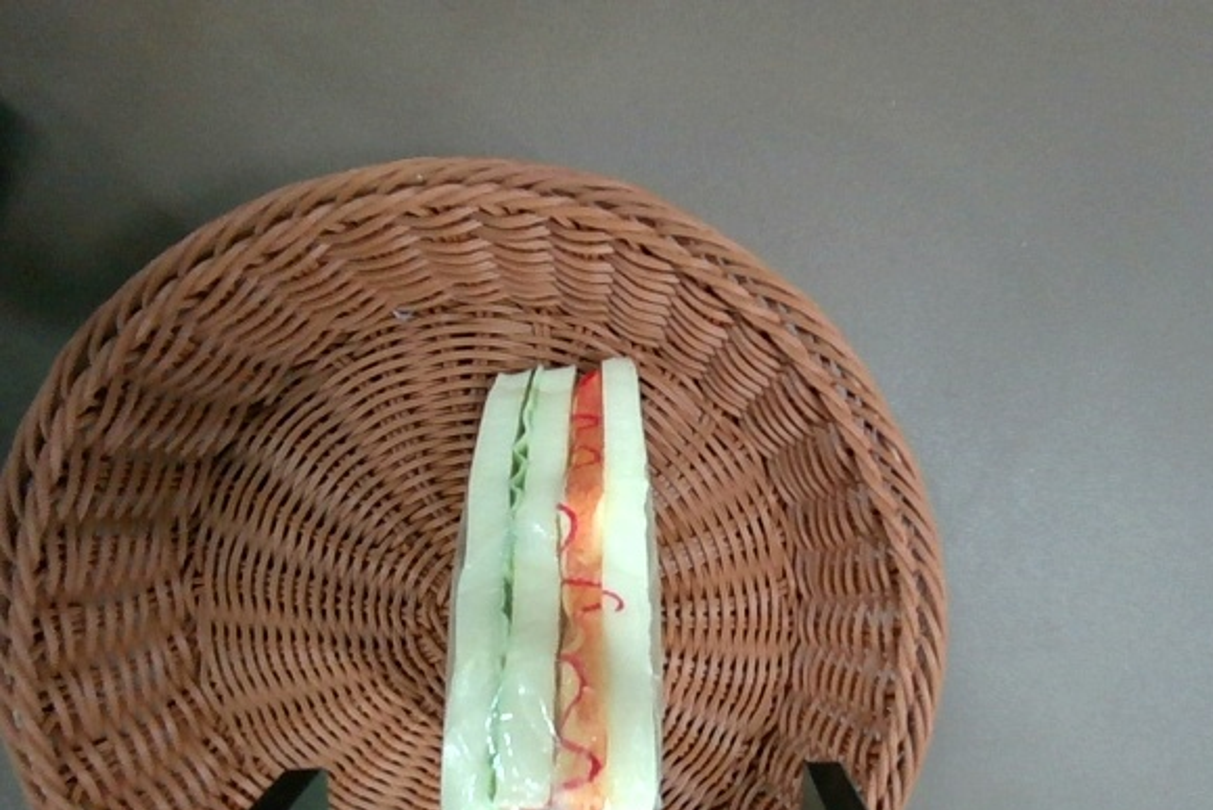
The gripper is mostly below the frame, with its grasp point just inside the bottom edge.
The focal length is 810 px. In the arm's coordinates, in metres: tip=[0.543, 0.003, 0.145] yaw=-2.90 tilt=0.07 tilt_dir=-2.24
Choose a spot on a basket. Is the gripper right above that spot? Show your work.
Basket: at (239, 461)
Spot straight below the gripper: (616, 722)
Gap right in the image ~ -0.130 m
Gap up in the image ~ 0.057 m
Image right, in the arm's axes = (cos(yaw), sin(yaw)) = (cos(-2.90), sin(-2.90)) = (-0.971, -0.239)
Image up, in the arm's axes = (-sin(yaw), cos(yaw)) = (0.239, -0.971)
Move = gap right * image right + gap up * image up = -0.130 * (-0.971, -0.239) + 0.057 * (0.239, -0.971) = (0.140, -0.024) m
New position = tip + move = (0.543, 0.003) + (0.140, -0.024) = (0.683, -0.021) m
Distance to move = sqrt(0.140**2 + (-0.024)**2) = 0.142 m
Lined up (within 0.02 m)? 0.142 >= 0.02, so no
